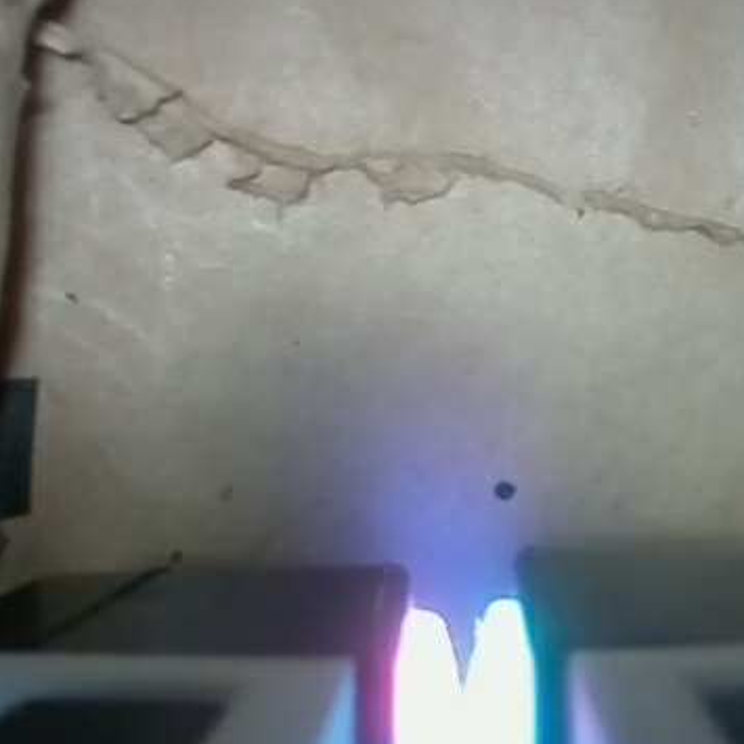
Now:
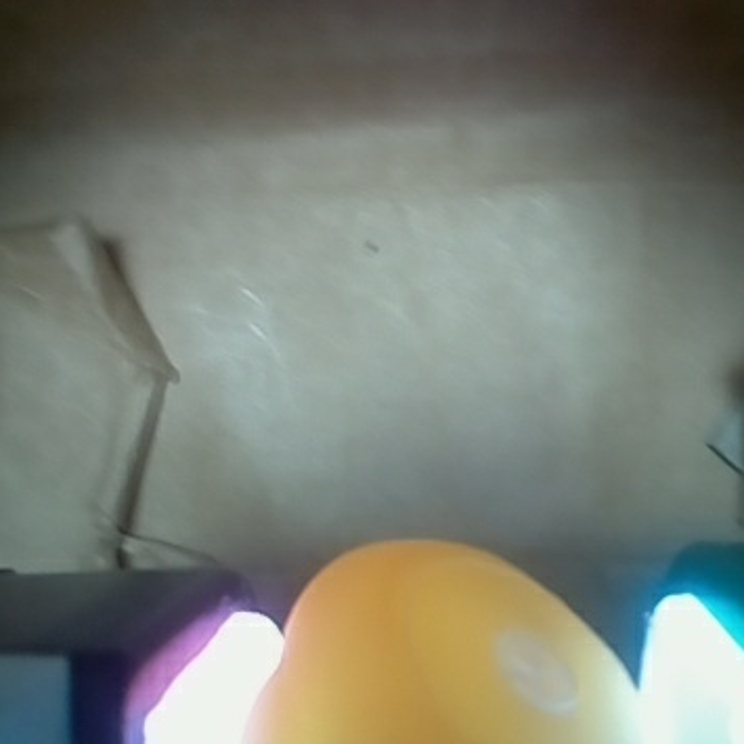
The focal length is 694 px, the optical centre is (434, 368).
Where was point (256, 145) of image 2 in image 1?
out of view
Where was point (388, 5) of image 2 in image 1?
out of view
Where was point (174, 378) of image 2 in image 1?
out of view
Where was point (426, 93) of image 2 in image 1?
out of view
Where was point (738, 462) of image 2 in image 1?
out of view
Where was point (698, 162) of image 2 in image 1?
out of view
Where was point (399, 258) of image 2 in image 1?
out of view
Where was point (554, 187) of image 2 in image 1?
out of view
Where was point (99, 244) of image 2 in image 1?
out of view
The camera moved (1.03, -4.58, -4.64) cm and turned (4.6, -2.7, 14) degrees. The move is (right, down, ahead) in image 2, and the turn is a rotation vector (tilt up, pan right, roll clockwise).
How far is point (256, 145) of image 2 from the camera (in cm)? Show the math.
Match in image 1: out of view, so can't triangulate
Depth by eye ≈ 11.5 cm
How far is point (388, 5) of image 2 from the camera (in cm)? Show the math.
Match in image 1: out of view, so can't triangulate
Depth by eye ≈ 10.6 cm
